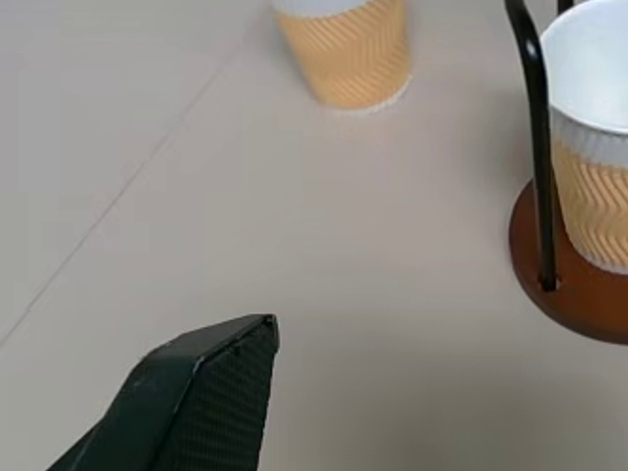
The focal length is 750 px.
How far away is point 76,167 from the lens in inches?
16.68

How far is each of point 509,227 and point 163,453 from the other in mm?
265

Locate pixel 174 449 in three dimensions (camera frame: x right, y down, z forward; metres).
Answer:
(-0.013, 0.020, 0.070)

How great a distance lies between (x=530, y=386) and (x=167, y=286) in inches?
6.82

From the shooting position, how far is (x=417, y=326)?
30.2cm

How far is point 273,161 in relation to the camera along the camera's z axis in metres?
0.389

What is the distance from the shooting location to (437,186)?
34.9cm

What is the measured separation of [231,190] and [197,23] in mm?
145

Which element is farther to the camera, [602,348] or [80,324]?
[80,324]

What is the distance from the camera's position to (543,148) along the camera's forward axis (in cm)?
23.6

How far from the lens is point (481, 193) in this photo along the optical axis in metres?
0.338

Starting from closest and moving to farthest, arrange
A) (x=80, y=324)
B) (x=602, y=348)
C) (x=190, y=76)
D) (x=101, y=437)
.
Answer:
(x=101, y=437) < (x=602, y=348) < (x=80, y=324) < (x=190, y=76)

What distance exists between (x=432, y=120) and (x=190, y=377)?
319 millimetres

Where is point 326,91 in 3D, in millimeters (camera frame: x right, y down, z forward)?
(7, -74, 392)

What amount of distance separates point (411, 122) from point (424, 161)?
0.030 m

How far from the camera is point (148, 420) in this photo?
0.071 metres

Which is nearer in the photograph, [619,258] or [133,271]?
[619,258]

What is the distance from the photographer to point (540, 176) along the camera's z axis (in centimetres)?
24.4

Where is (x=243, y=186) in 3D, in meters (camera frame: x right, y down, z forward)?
(-0.034, -0.024, 0.384)

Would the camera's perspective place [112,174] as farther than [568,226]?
Yes

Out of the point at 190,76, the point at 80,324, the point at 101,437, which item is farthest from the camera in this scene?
the point at 190,76

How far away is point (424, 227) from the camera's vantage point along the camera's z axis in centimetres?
33.5
